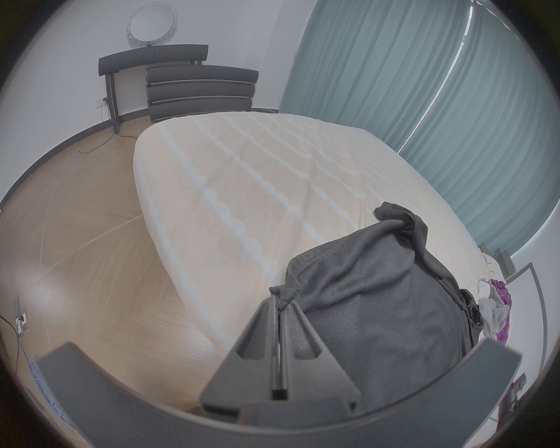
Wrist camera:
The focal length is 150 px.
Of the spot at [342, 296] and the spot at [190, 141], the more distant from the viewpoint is the spot at [190, 141].
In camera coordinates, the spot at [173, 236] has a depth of 0.144 m.
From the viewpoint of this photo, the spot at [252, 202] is 0.190 m away.
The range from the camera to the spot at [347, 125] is 1.383 m.
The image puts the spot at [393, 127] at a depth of 1.052 m.
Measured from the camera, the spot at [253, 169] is 0.230 m away.
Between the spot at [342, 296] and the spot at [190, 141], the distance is 0.331 m.
